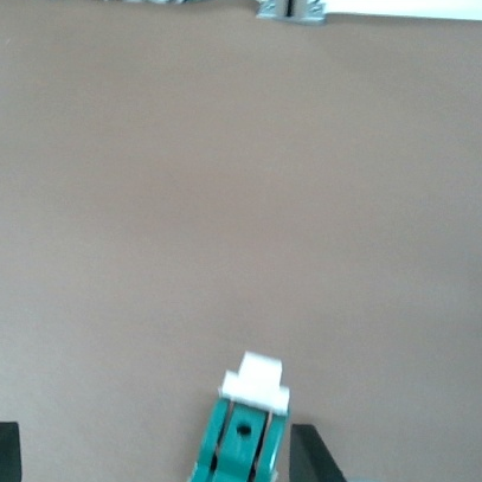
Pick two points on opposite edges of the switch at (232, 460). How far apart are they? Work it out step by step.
Actual size ≈ 4.2 cm
Opposite edges: (199, 450), (275, 475)
Size in the image = sqrt((275 - 199)^2 + (475 - 450)^2) = 80 px
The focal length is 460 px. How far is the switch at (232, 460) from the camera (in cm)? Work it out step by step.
Depth = focal length * actual size / size in the image = 460 * 4.2 / 80 = 24.1 cm
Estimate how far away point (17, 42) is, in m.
0.60
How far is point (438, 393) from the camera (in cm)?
30.1
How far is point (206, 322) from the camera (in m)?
0.35
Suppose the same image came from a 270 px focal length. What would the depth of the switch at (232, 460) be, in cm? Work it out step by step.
Depth = focal length * actual size / size in the image = 270 * 4.2 / 80 = 14.2 cm
